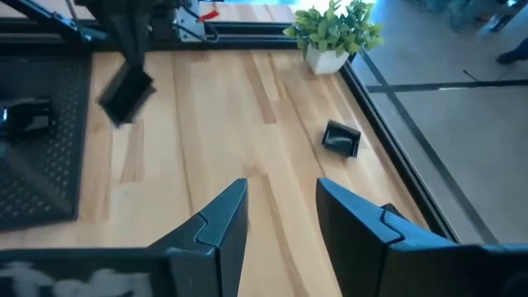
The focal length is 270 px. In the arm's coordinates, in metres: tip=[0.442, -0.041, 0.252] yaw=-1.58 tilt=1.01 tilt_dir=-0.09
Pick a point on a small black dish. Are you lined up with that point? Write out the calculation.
Small black dish: at (341, 136)
Where the gripper would land if it went straight down: (243, 293)
Error right in the image ≈ 0.161 m
Error up in the image ≈ 0.247 m
Image right, in the arm's axes = (cos(yaw), sin(yaw)) = (cos(-1.58), sin(-1.58)) = (-0.009, -1.000)
Image up, in the arm's axes = (-sin(yaw), cos(yaw)) = (1.000, -0.009)
Move = error right × image right + error up × image up = 0.161 × (-0.009, -1.000) + 0.247 × (1.000, -0.009) = (0.246, -0.163) m
New position = tip + move = (0.442, -0.041) + (0.246, -0.163) = (0.688, -0.204) m
Distance to move = √(0.246² + (-0.163)²) = 0.295 m
Lined up (within 0.02 m)? 0.295 ≥ 0.02, so no
